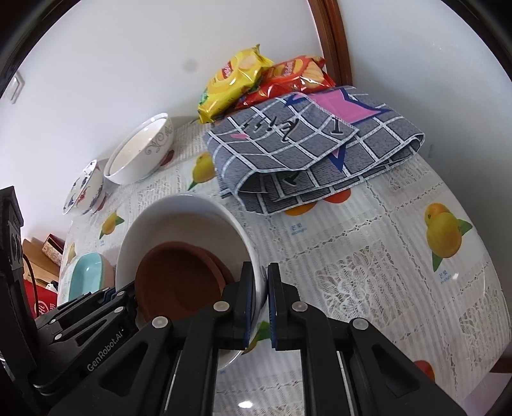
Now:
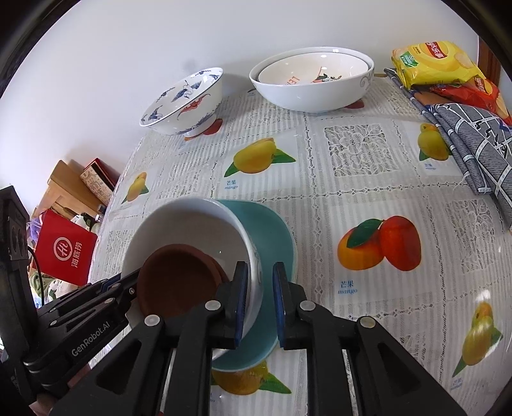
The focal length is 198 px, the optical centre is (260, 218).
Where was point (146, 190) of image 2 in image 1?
[75, 254]
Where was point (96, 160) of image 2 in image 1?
[50, 235]
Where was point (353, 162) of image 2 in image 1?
hidden
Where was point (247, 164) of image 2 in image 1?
[107, 228]
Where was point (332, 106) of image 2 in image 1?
[141, 174]
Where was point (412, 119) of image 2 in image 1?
[200, 153]
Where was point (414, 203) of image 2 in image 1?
hidden
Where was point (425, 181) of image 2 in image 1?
hidden
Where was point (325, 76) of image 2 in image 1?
hidden
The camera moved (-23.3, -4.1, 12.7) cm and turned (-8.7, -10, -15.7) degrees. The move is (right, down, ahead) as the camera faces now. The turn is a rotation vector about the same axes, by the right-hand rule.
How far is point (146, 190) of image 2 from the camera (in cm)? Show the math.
In image 1: (75, 254)
Lens distortion: too large to triangulate
Depth ≈ 30.3 cm
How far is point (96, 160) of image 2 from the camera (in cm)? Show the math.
In image 1: (50, 235)
Lens distortion: too large to triangulate
Depth ≈ 52.9 cm
